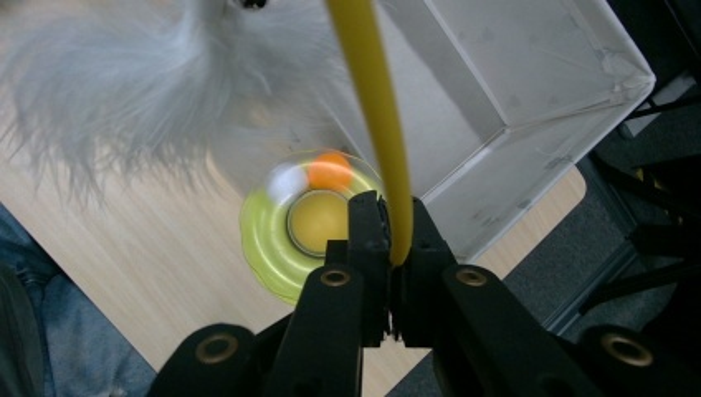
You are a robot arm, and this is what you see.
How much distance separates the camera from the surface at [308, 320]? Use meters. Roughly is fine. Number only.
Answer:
0.06
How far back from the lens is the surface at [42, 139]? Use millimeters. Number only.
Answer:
382
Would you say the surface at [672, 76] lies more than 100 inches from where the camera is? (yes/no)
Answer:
No
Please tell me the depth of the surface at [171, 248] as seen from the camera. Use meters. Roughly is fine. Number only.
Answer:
0.41
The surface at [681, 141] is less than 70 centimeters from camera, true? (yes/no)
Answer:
No
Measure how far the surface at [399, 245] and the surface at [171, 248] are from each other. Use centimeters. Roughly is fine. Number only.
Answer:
39
